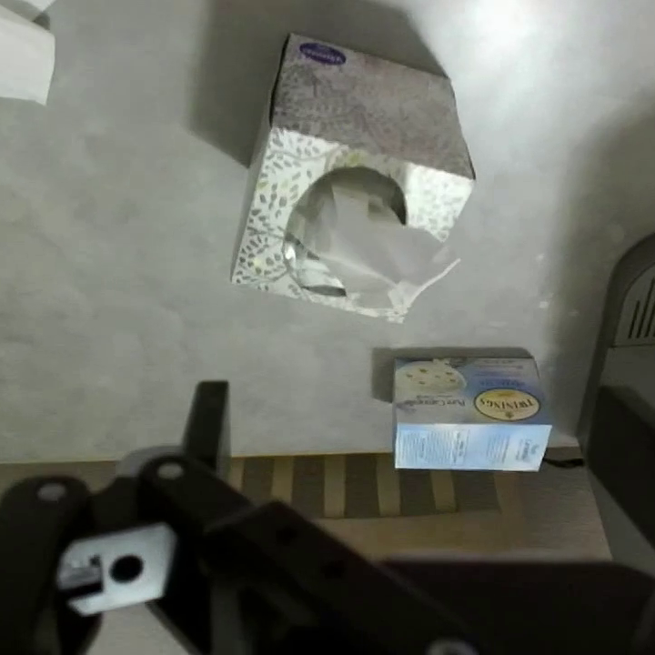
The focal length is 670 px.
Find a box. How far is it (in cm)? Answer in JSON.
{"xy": [474, 424], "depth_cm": 55.8}
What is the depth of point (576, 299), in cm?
55.9
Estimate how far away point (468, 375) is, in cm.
59.6
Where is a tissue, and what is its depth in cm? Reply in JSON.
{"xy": [360, 257], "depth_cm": 32.7}
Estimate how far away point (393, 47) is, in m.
0.433
